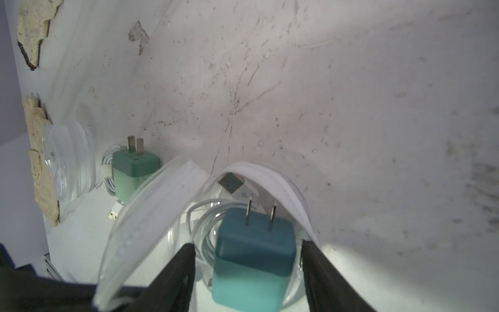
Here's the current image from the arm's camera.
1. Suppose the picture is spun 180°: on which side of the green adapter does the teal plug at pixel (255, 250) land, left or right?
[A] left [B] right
A
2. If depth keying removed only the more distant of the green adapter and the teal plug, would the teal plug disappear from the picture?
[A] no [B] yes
A
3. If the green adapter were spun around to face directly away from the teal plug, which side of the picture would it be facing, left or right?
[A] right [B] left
B
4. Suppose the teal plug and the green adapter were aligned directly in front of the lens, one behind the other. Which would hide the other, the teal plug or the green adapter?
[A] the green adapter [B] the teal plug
B
